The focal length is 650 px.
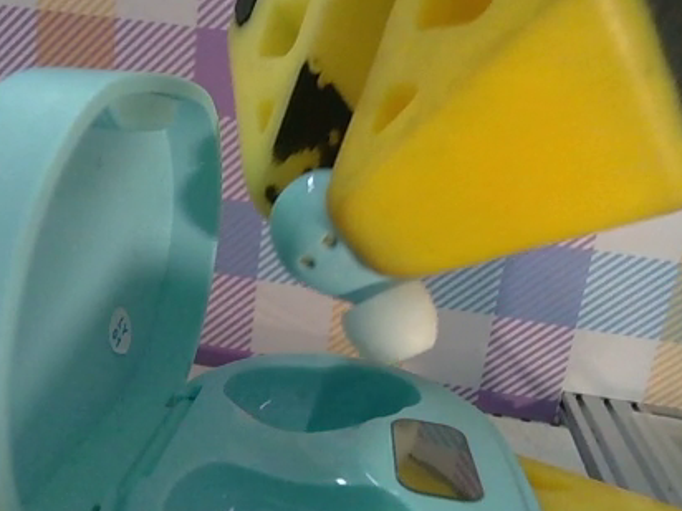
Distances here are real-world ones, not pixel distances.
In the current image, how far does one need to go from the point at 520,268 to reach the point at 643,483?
0.767 ft

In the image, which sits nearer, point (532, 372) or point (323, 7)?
point (323, 7)

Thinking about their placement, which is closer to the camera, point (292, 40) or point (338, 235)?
point (338, 235)

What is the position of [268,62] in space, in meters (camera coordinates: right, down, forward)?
(-0.010, -0.028, 0.092)

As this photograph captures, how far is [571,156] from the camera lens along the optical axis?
2.53 inches

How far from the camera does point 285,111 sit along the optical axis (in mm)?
84

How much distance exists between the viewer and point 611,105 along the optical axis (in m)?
0.061

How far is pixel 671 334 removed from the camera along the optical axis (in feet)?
2.297

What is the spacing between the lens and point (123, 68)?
0.681 metres

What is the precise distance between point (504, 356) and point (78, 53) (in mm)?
567

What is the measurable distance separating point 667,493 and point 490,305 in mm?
241

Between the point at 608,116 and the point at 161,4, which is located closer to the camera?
the point at 608,116

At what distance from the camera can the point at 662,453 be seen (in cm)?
62.3

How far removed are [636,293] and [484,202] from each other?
2.274 ft

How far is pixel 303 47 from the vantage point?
0.283ft

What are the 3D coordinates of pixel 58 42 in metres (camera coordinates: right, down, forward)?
(-0.302, -0.229, 0.680)

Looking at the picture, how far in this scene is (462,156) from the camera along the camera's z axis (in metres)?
0.064

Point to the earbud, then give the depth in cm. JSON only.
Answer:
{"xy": [343, 252], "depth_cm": 7.6}
